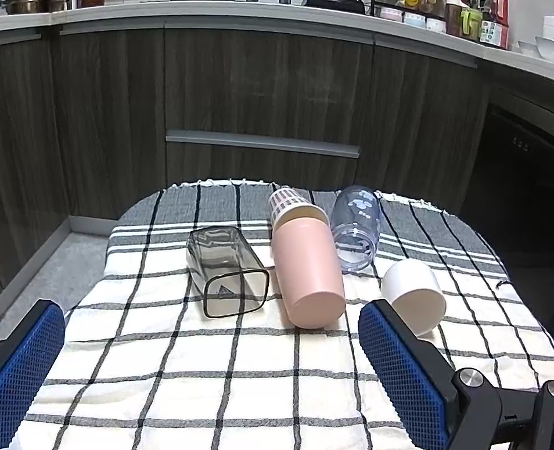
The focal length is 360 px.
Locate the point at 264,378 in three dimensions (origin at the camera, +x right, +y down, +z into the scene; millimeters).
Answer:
(-7, 136, 297)

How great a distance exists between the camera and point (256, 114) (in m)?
1.00

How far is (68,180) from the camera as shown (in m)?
1.09

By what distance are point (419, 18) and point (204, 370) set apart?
1334 mm

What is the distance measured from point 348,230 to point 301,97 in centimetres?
65.6

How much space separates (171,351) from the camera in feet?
1.00

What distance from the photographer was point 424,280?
13.43 inches

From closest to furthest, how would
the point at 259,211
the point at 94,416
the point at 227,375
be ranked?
the point at 94,416, the point at 227,375, the point at 259,211

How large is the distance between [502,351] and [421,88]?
2.761 feet

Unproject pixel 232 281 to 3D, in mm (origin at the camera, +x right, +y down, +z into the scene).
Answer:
(-49, 65, 400)

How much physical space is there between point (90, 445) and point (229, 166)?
939mm

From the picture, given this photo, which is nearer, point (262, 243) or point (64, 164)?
point (262, 243)

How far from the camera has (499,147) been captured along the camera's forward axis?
2.949 feet

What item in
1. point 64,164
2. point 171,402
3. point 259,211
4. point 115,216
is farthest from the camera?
point 115,216

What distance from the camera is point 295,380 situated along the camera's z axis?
299mm

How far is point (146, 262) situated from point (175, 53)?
72.5 cm

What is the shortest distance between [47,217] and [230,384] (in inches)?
40.18

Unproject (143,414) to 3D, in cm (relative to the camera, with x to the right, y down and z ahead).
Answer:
(-9.9, 15.4, 24.2)

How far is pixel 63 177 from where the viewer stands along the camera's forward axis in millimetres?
1072

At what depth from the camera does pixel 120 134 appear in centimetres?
101.3

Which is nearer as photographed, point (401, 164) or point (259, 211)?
point (259, 211)

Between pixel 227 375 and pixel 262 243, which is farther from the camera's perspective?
pixel 262 243

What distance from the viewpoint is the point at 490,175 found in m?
0.95
